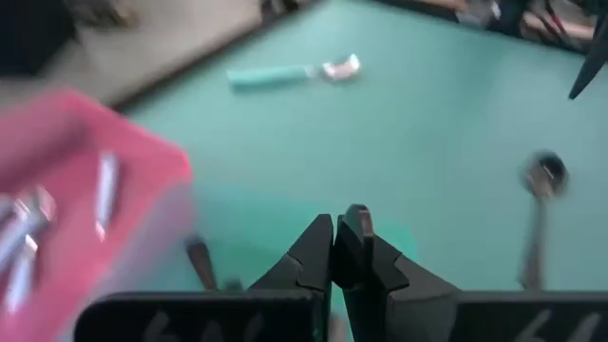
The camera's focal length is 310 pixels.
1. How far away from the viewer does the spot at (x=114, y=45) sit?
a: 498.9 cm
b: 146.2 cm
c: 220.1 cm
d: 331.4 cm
c
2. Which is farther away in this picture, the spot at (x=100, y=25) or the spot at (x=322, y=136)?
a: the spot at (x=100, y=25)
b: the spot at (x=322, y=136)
a
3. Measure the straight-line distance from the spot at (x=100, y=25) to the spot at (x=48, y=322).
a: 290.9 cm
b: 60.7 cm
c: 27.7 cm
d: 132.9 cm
a
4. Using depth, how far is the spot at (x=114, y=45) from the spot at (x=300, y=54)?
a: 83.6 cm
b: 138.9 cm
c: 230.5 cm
c
